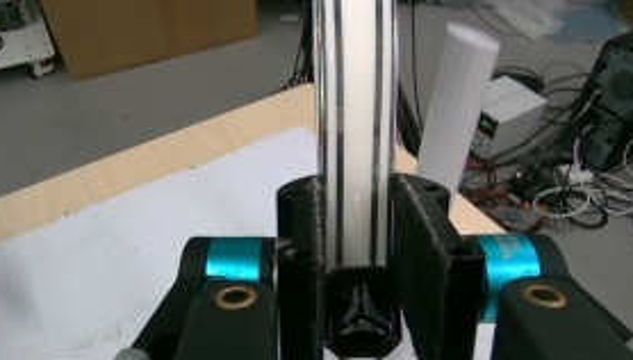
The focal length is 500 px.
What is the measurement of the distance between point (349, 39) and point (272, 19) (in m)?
2.227

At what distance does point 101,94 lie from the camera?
1.760m

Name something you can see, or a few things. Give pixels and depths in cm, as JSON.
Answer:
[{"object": "white strap", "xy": [354, 64], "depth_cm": 10.3}]

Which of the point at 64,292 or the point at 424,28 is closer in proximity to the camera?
the point at 64,292

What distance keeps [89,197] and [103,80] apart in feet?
4.872

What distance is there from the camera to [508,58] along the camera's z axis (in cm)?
199.2

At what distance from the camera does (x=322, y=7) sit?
10.7 centimetres

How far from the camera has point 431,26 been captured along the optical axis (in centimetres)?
216.2

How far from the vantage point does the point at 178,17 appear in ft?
6.176

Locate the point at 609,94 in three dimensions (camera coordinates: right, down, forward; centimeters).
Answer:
(80.5, -23.4, 138.1)

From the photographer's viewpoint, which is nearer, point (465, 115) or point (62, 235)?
point (465, 115)

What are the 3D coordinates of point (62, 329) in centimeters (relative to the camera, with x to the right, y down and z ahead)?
(-19.5, 11.5, 37.1)

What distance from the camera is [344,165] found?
4.12 inches

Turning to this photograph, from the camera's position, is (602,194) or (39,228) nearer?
(39,228)

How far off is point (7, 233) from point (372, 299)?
0.470 meters

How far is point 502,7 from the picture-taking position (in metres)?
2.279

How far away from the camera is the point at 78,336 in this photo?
14.49 inches

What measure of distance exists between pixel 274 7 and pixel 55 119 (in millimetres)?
1100
